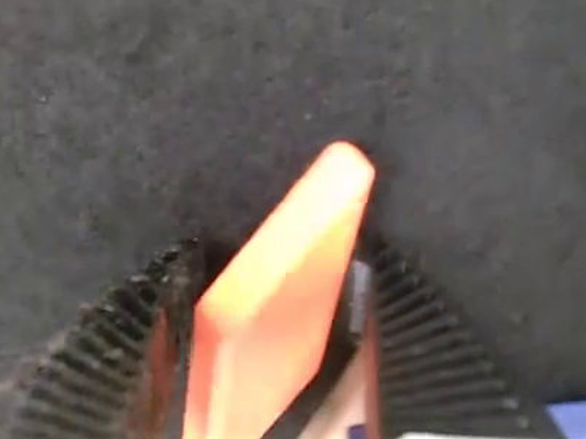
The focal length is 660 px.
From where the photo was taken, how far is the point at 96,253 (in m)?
0.12

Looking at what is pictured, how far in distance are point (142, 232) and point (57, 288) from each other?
2.1 cm

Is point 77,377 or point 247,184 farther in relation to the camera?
point 247,184

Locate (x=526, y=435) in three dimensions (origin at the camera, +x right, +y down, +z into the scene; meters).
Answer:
(0.028, 0.026, 0.085)

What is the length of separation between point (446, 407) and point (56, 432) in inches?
1.98

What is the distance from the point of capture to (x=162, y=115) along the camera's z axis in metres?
0.11

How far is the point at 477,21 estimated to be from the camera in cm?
10.1

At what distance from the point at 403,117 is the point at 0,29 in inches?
2.55

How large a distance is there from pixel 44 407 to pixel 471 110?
0.08 m

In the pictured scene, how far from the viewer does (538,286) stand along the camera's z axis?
12.7 cm

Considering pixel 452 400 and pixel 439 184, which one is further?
pixel 439 184

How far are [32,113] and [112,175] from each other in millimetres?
17

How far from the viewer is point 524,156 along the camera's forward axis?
113 mm

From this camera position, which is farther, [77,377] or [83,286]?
[83,286]

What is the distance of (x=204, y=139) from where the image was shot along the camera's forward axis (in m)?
0.11

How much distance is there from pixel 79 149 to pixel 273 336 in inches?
1.77

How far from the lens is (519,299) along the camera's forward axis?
129mm

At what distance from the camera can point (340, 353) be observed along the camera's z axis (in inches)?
5.26

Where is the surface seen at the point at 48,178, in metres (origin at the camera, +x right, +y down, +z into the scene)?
(-0.042, -0.007, 0.111)

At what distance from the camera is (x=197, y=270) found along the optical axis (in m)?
0.12

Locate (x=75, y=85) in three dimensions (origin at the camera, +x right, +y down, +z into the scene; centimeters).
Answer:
(-3.5, -2.1, 10.3)
